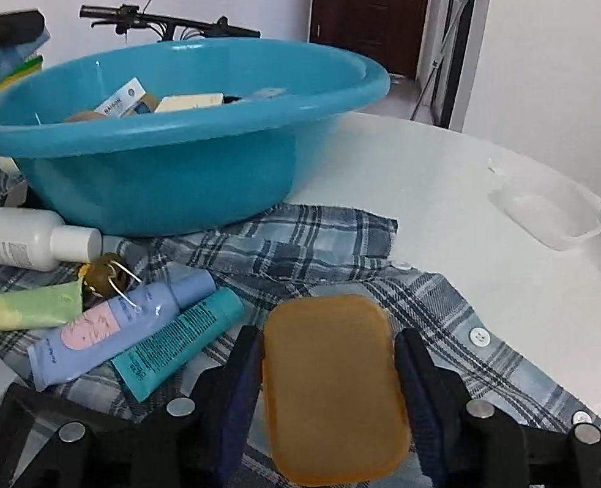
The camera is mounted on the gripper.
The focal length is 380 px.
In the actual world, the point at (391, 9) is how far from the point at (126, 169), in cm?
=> 392.9 centimetres
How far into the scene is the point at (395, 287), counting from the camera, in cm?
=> 20.1 centimetres
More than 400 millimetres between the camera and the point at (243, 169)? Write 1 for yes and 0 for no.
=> 0
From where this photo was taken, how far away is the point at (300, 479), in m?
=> 0.094 metres
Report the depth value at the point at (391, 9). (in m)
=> 3.185 metres
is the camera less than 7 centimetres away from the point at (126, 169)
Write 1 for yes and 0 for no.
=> 0
